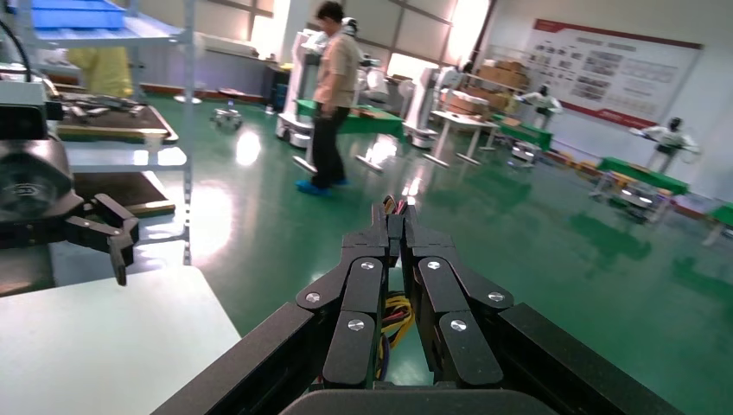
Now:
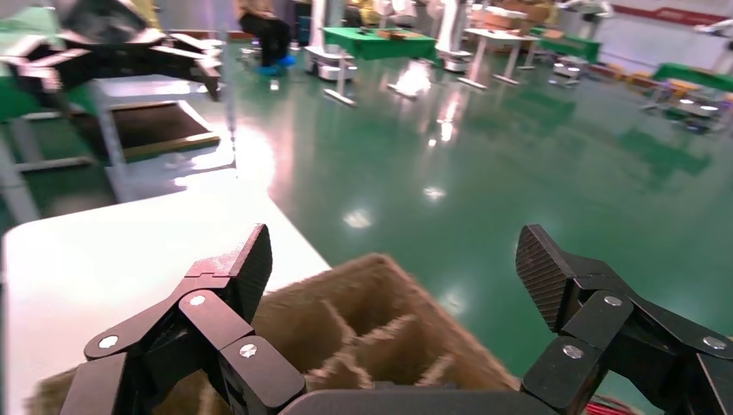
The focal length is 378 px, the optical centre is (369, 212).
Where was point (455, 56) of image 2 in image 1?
[421, 134]
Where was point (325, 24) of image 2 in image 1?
[299, 96]
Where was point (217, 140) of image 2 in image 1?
[172, 209]
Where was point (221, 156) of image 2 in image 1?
[174, 227]
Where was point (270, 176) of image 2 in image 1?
[227, 244]
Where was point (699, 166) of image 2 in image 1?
[641, 252]
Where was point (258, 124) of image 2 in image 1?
[221, 188]
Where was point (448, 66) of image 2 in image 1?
[415, 142]
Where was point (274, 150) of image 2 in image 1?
[234, 216]
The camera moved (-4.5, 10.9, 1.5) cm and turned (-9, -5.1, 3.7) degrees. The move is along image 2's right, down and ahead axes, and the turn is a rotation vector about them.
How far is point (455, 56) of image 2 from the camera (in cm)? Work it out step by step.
Match in image 1: (421, 134)
Lens distortion: small
Without the rotation = (421, 134) rotated by (9, 5.1, -3.7) degrees = (452, 63)
Disparity in y = 63 − 56 = 7 px, too small to triangulate
Depth by eye ≈ 633.2 cm
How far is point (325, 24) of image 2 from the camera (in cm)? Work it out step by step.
Match in image 1: (299, 96)
Lens distortion: small
Without the rotation = (299, 96) rotated by (9, 5.1, -3.7) degrees = (320, 33)
Disparity in y = 33 − 24 = 9 px, too small to triangulate
Depth by eye ≈ 452.8 cm
